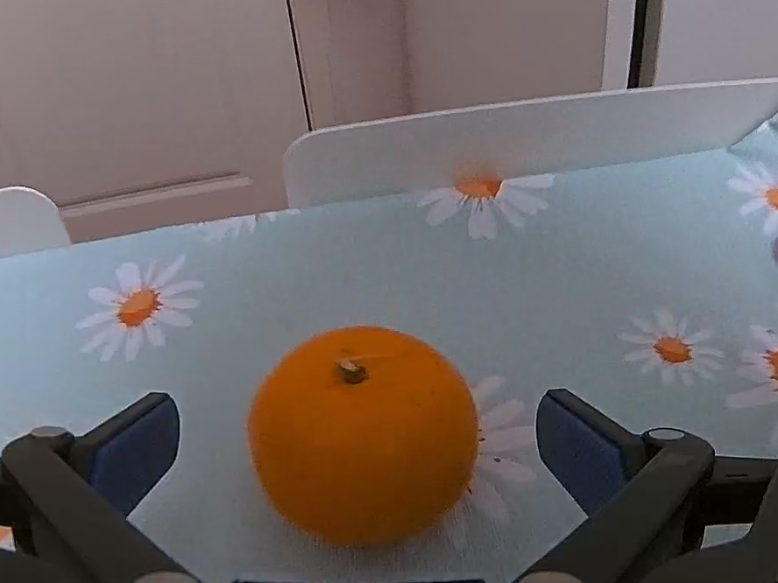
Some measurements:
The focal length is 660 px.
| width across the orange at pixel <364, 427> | 5.8 centimeters. |
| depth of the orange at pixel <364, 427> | 15.0 centimeters. |
